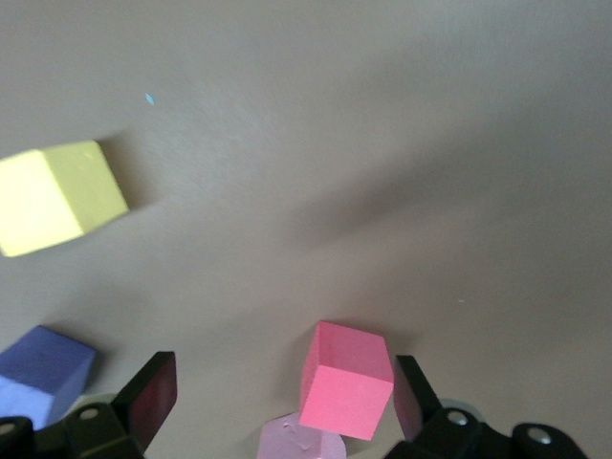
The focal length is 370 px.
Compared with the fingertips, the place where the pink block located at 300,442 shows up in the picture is lower.
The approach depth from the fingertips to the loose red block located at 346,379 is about 10.6 cm.
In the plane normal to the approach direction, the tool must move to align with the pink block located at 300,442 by 0.3 cm right and 13.5 cm down.
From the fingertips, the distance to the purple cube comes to 26.1 cm.
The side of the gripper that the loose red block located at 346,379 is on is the right.
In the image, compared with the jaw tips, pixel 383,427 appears lower.
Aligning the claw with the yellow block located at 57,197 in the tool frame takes 15.1 cm left and 7.9 cm up.
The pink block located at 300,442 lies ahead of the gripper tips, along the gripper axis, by 14.9 cm.
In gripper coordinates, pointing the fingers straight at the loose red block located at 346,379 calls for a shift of 3.8 cm right and 5.5 cm down.
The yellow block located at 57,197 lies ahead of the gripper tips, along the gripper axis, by 7.8 cm.
